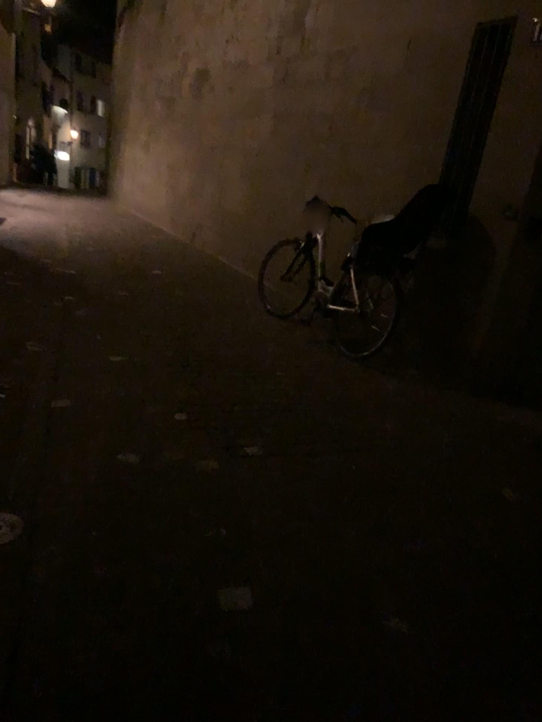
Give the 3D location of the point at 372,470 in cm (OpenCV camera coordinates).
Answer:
(48, 56, 284)

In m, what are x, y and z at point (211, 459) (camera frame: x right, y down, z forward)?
(-0.27, 0.50, 2.80)

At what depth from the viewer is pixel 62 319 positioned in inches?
179

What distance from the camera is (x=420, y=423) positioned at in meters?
3.44

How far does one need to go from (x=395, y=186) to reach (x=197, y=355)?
6.96ft

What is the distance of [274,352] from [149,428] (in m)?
1.51

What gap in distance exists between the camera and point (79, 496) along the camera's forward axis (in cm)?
238

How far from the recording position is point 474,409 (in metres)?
3.75

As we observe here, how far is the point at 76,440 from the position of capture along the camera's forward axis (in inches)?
111

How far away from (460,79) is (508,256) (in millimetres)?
1409

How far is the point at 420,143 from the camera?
4.55m

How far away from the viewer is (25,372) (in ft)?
11.5

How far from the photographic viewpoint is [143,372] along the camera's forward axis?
12.2 ft

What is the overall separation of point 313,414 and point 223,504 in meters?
1.08

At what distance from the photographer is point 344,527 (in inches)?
93.2

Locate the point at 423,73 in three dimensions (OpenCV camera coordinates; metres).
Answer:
(1.13, -2.06, 4.42)
